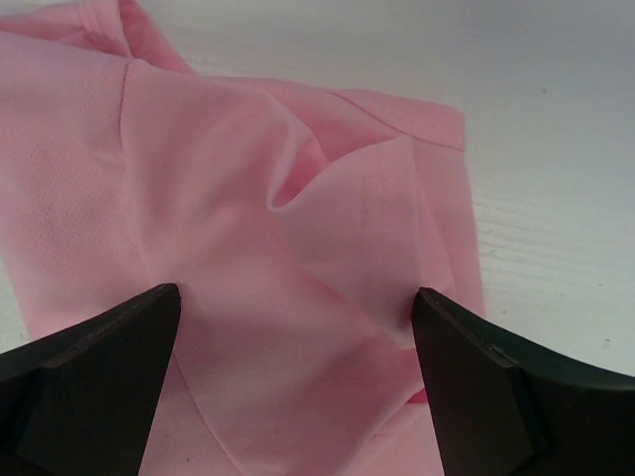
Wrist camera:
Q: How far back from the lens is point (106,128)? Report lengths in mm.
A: ~128 millimetres
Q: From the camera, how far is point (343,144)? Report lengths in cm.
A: ~15.1 centimetres
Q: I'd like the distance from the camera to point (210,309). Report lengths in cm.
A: ~13.9 centimetres
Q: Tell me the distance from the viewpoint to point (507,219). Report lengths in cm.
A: ~17.8 centimetres
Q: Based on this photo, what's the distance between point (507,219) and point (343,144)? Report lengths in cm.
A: ~7.8 centimetres
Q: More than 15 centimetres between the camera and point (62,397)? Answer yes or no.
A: No
